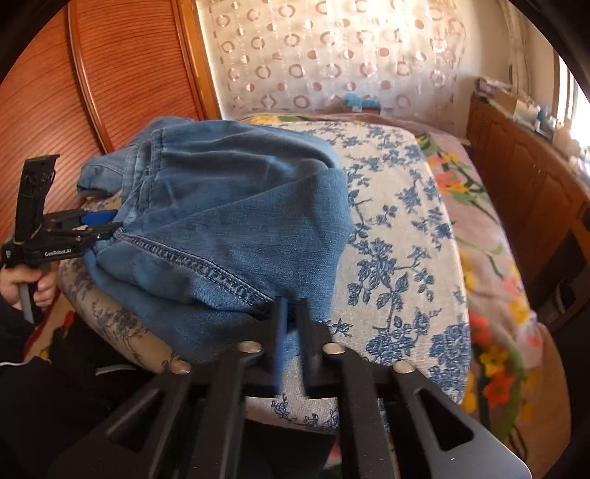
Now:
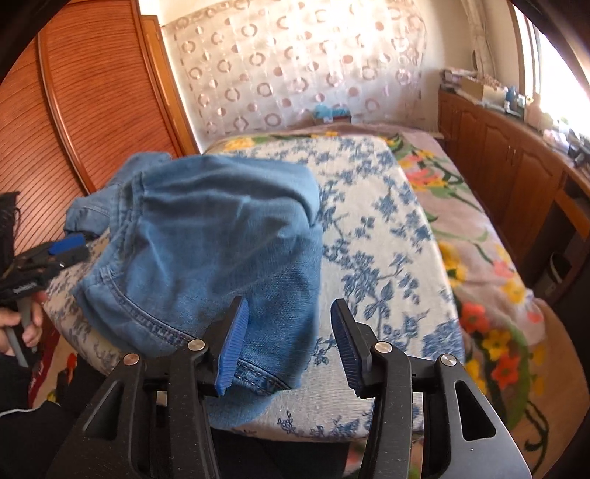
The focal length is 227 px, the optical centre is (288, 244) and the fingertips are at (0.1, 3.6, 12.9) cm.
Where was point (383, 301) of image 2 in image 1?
[397, 292]
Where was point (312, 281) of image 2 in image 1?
[331, 258]
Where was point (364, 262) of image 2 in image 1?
[382, 250]
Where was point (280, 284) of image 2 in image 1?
[298, 256]
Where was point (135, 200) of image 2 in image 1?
[153, 156]
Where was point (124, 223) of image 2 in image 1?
[139, 182]
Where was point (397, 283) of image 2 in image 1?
[413, 277]
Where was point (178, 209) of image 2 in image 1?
[198, 165]
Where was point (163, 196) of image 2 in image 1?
[183, 152]
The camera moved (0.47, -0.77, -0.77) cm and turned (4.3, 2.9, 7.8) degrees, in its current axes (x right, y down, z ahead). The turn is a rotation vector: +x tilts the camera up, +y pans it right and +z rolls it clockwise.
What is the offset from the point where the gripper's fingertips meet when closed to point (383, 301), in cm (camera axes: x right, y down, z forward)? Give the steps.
Match in image 1: (397, 292)
Lens distortion: too large to triangulate
Estimated depth ≈ 16.2 cm
Right of the camera ≈ 7.3 cm
Down from the camera ≈ 4.4 cm
From the fingertips = (right, down, depth) - fingertips = (7.3, 4.4, 16.2) - (0.1, 3.6, 12.9) = (7.2, 0.8, 3.3) cm
Would closing now pinch that exact spot? no
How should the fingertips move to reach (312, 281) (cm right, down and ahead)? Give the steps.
Match in image 1: (331, 258)
Lens distortion: small
Without the rotation = (331, 258) rotated by (-4.3, -2.9, -7.8) degrees = (322, 270)
Shift in y = 270 - 281 = -11 px
Pixels from centre = 270 - 244 = 26 px
Depth = (focal length * move down - pixels from centre * move ahead) / shift = (227 * (-0.77) - 26 * (-0.77)) / (-11) = (-174.79 - (-20.02)) / (-11) = -154.77 / (-11) = 14.1 cm
Right of the camera = (x - centre x) * depth / focal length = (312 - 288) * 14.1 / 227 = 1.5 cm
Down from the camera = (y - centre y) * depth / focal length = (281 - 244) * 14.1 / 227 = 2.3 cm
From the fingertips = (right, down, depth) - fingertips = (1.5, 2.3, 14.1) - (0.1, 3.6, 12.9) = (1.4, -1.3, 1.2) cm
Would closing now pinch that exact spot? maybe
